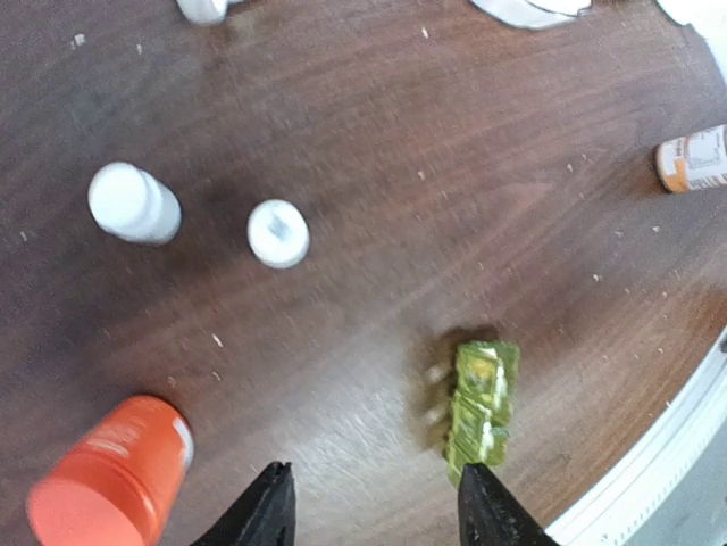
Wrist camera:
If the orange bottle located at (109, 494) were nudged slightly to the left in the image, would the gap between it and the labelled bottle located at (690, 162) in the photo shrink?
(A) no (B) yes
Answer: A
Sweeping upward from the bottom border of the picture, would the white bottle located at (132, 205) be reached before the orange bottle located at (109, 494)?
(A) no (B) yes
Answer: A
If the orange bottle located at (109, 494) and the labelled bottle located at (690, 162) were packed into a tray keeping their left-to-right order from the photo, which end would the labelled bottle located at (690, 162) go in, left or right?
(A) right (B) left
Answer: A
To stretch a string straight from the camera to one object, which needs the longer string, the white bottle located at (132, 205) or the labelled bottle located at (690, 162)?
(A) the labelled bottle (B) the white bottle
Answer: A
